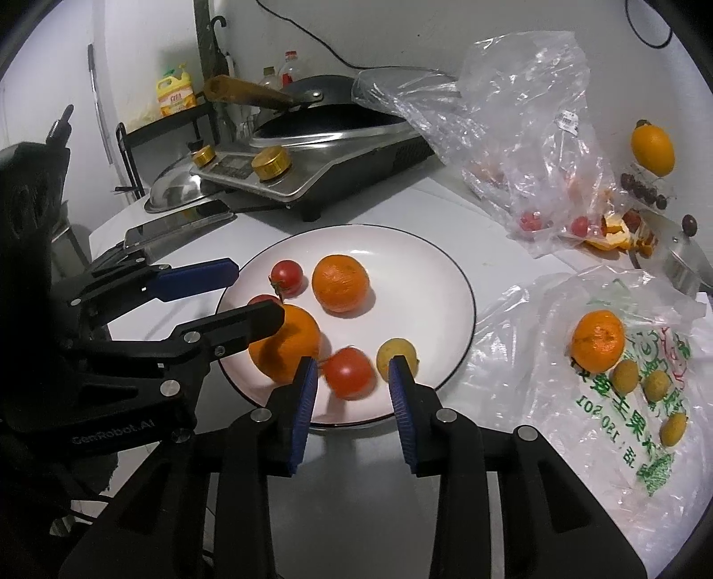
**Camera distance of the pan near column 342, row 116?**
Somewhere near 0.36 metres.

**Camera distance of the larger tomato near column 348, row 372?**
Somewhere near 0.14 metres.

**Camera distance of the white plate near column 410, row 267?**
Somewhere near 0.22 metres.

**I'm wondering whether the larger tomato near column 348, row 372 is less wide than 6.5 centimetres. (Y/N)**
Y.

